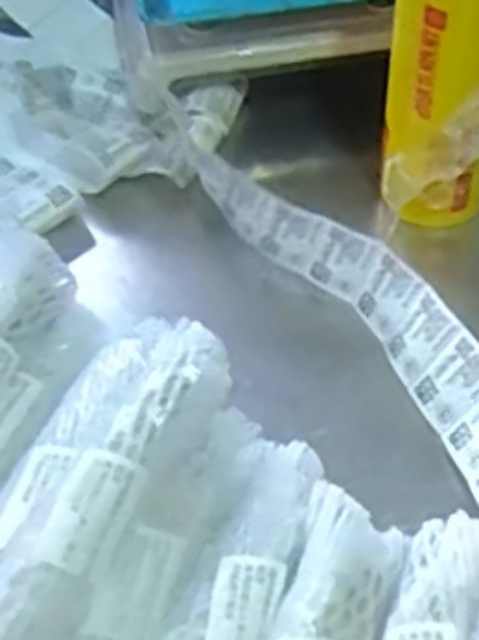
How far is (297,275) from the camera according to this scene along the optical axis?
783 millimetres

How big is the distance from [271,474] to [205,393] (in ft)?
0.208

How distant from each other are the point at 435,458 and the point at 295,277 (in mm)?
174

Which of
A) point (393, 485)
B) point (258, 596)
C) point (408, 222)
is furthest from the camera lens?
point (408, 222)

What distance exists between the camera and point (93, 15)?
2.979ft

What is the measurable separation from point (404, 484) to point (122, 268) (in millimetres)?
281

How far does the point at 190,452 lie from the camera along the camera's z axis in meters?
0.596

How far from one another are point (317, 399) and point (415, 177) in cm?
18.1

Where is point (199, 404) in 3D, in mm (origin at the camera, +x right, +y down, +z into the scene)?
(-21, 46, 598)

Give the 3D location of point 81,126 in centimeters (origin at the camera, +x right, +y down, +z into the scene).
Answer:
(-12.7, -15.7, 85.2)

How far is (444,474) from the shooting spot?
27.66 inches

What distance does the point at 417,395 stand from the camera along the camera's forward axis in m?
0.719

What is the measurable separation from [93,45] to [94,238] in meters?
0.186

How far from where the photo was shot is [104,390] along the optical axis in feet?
2.058

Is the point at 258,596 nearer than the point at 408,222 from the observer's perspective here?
Yes

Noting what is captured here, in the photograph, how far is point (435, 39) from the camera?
0.657 meters

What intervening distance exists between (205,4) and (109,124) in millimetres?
126

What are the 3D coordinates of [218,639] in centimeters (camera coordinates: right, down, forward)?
(-0.9, 15.8, 55.1)

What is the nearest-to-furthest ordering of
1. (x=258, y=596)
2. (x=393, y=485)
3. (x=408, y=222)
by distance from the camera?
1. (x=258, y=596)
2. (x=393, y=485)
3. (x=408, y=222)

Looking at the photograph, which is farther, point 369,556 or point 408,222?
point 408,222

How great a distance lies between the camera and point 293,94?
90.8 centimetres

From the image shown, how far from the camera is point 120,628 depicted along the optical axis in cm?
55.9
